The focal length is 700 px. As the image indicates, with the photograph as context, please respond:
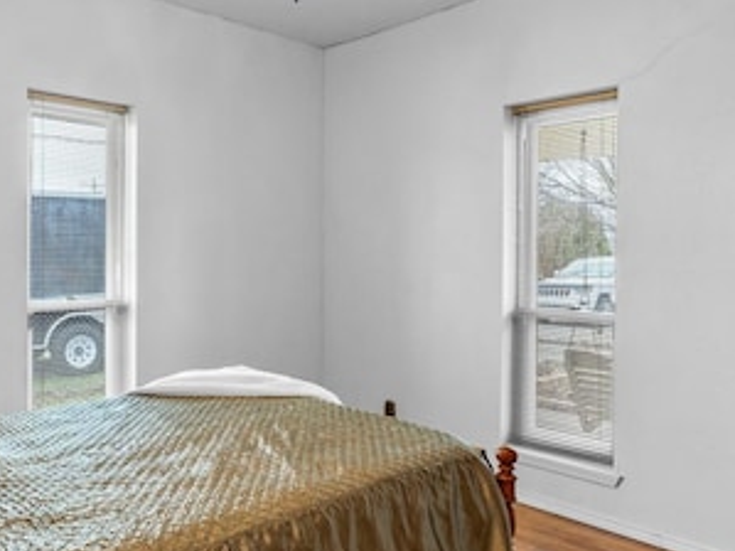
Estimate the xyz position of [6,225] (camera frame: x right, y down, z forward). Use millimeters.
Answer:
(-1741, -243, 3162)

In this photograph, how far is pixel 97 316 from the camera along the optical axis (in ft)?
12.1

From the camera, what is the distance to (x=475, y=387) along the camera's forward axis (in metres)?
4.00

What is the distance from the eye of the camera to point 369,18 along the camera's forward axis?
4.15 metres

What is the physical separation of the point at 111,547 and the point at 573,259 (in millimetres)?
2900

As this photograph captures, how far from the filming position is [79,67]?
343 centimetres

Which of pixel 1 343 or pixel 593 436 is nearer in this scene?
pixel 1 343

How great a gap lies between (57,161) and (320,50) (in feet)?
6.58

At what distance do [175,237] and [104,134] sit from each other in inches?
27.2

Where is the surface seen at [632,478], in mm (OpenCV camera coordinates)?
(1198, 935, 3427)

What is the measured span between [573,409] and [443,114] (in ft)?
5.77

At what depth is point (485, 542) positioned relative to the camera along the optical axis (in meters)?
2.23

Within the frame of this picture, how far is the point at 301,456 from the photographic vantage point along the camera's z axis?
206 centimetres

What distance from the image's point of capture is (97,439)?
223 cm

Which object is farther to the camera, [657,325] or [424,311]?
[424,311]

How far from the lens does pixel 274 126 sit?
442 centimetres

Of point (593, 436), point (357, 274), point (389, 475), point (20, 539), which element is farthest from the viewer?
point (357, 274)

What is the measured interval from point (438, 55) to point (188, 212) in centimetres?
171

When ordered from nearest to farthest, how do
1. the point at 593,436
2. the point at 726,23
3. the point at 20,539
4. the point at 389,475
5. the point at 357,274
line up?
1. the point at 20,539
2. the point at 389,475
3. the point at 726,23
4. the point at 593,436
5. the point at 357,274

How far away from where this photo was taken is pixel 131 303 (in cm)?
373

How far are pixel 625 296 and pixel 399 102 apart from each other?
68.8 inches

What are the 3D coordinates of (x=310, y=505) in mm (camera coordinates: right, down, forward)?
(-149, 565, 1727)

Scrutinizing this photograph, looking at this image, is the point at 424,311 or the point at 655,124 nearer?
the point at 655,124
